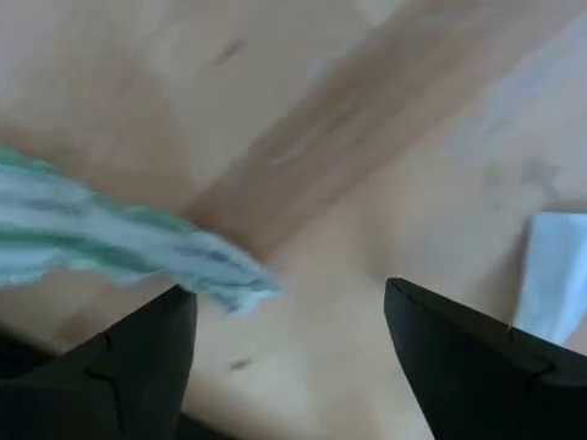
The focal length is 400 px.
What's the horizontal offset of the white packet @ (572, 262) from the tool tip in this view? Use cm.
Right 7.9 cm.

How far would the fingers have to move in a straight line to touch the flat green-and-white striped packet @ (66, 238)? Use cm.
Approx. 5.9 cm.

